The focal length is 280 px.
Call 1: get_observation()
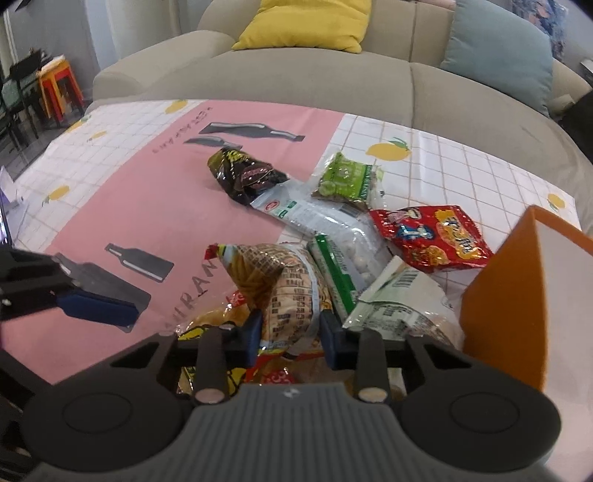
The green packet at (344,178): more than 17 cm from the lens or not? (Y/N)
Y
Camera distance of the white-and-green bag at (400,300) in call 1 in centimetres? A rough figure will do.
16 cm
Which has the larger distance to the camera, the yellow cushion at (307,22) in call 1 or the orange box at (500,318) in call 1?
The yellow cushion
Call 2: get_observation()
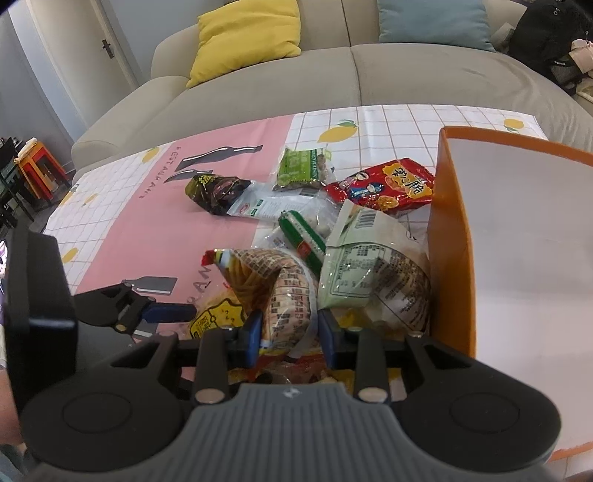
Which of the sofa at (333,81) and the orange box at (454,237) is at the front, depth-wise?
The orange box
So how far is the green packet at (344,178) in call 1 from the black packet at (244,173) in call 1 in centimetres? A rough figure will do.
10 cm
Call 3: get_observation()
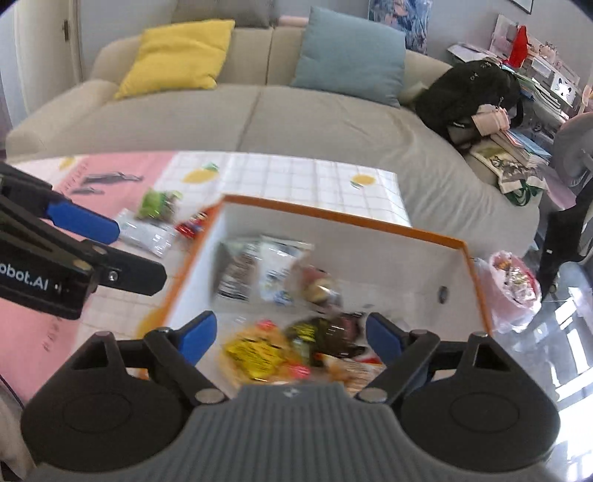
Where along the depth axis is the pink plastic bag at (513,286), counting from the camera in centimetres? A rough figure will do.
61 cm
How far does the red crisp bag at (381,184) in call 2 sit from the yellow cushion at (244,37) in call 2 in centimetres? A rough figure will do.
88 cm
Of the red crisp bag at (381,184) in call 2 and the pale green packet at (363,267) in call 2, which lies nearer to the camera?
The pale green packet
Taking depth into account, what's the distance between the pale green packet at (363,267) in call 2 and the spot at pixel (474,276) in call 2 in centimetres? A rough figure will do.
9 cm
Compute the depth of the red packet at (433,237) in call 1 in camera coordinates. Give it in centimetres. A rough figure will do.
23 cm
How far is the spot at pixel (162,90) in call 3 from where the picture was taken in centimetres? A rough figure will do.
84 cm
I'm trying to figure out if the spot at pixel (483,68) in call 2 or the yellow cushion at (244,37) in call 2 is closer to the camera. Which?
The spot at pixel (483,68) in call 2
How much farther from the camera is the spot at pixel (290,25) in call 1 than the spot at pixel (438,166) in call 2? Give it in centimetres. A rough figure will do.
51 cm
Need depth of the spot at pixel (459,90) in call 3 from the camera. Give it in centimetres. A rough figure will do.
73 cm
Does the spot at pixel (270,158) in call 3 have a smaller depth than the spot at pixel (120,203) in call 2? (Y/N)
N
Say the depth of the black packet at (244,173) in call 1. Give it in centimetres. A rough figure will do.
28 cm
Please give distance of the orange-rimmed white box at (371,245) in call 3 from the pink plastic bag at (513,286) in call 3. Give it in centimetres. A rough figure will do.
63 cm
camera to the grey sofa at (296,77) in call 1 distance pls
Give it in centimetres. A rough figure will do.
55 cm
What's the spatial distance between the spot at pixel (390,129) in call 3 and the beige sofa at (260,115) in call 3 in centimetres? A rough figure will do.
39 cm
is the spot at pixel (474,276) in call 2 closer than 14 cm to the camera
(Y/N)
Y
